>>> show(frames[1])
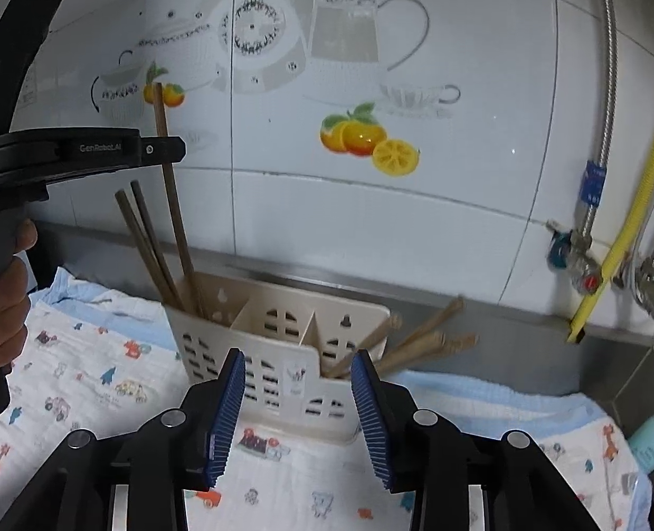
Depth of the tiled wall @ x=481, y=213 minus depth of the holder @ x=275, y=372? about 5.4 centimeters
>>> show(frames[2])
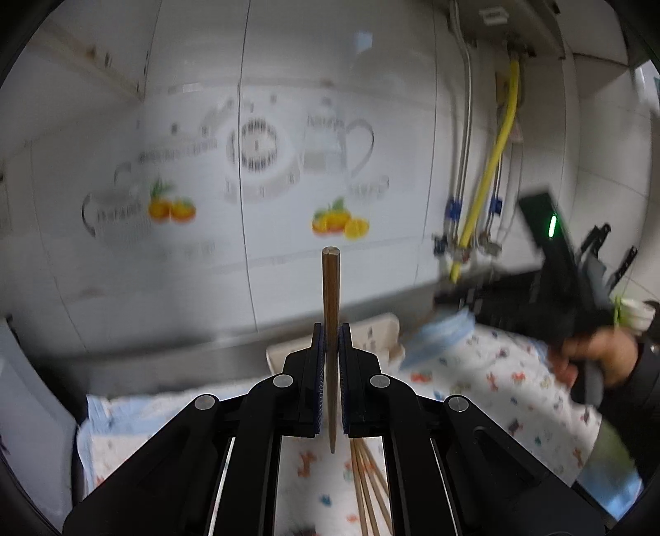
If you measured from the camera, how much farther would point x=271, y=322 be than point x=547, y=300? about 26.9 centimeters
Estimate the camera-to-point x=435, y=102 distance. about 36.3 centimeters
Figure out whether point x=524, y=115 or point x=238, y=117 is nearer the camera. point x=238, y=117
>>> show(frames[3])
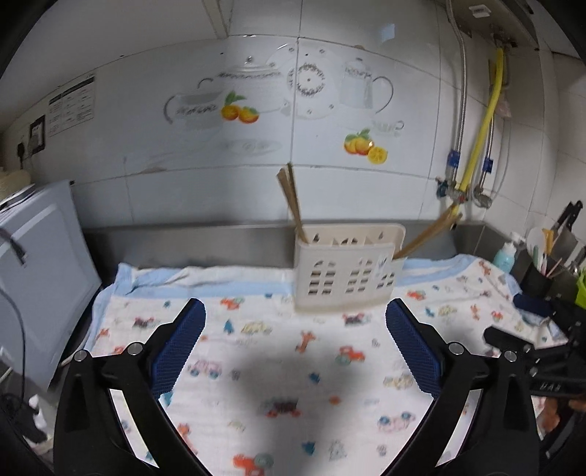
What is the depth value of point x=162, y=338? about 7.2 centimeters
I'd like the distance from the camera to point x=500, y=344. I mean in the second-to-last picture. about 49.7 centimeters
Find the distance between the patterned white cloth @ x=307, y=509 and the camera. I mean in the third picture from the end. about 23.5 centimeters
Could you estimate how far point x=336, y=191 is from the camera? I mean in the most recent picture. about 43.9 centimeters
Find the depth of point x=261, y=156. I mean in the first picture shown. about 33.2 centimeters
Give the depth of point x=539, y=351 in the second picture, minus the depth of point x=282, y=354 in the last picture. 14.3 centimeters
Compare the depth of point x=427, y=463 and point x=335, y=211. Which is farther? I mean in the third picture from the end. point x=335, y=211
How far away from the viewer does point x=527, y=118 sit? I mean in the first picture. about 25.1 centimeters
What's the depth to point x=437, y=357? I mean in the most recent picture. about 6.1 centimeters
